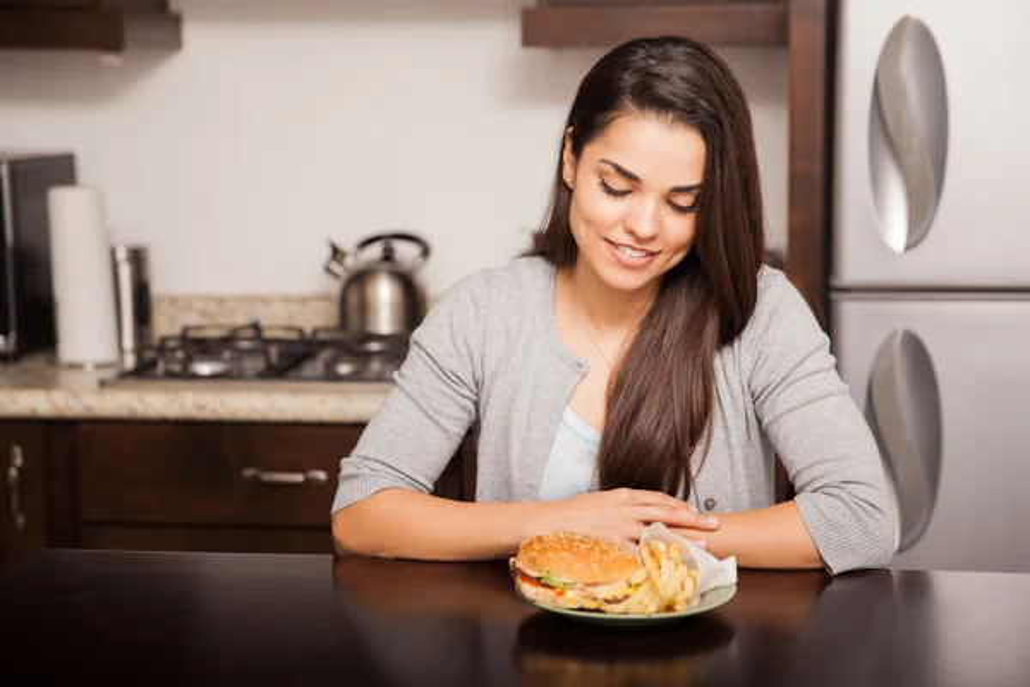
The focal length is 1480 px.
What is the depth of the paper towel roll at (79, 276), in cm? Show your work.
Opposite edges: (77, 185), (88, 368)
Physical span ≈ 38.4 cm
Span in the image = √((88 − 77)² + (368 − 185)²) = 183 px
Depth = focal length × physical span ÷ span in the image = 1480 × 38.4 ÷ 183 = 310.6 cm
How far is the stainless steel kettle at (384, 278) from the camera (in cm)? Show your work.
Opposite edges: (324, 264), (424, 264)
Physical span ≈ 21.1 cm
Span in the image = 424 − 324 = 100 px
Depth = focal length × physical span ÷ span in the image = 1480 × 21.1 ÷ 100 = 312.3 cm
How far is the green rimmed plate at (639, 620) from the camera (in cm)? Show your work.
Opposite edges: (517, 592), (734, 595)
Physical span ≈ 21.1 cm
Span in the image = √((734 − 517)² + (595 − 592)²) = 217 px
Depth = focal length × physical span ÷ span in the image = 1480 × 21.1 ÷ 217 = 143.9 cm
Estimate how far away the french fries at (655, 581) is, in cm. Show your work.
Opposite edges: (605, 604), (689, 604)
Physical span ≈ 8.2 cm
Span in the image = 689 − 605 = 84 px
Depth = focal length × physical span ÷ span in the image = 1480 × 8.2 ÷ 84 = 144.5 cm
